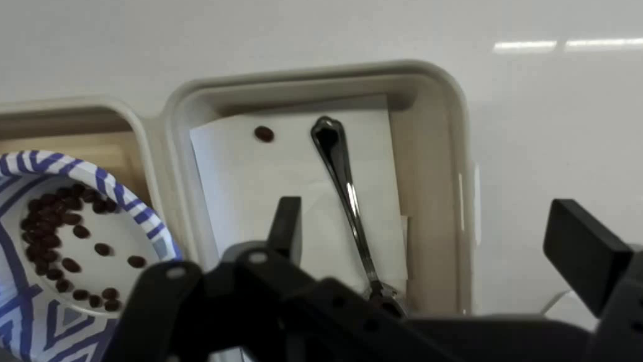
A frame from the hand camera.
[request] At what distance from the camera does the take away pack at <309, 74> appear (cm)?
[reply] 23
[request] Which of the point at <280, 225> and the point at <236, 99> is at the greater distance from the camera?
[reply] point at <236, 99>
[request] From where this photo was taken, how far away is the point at <432, 252> (cm)?
[reply] 28
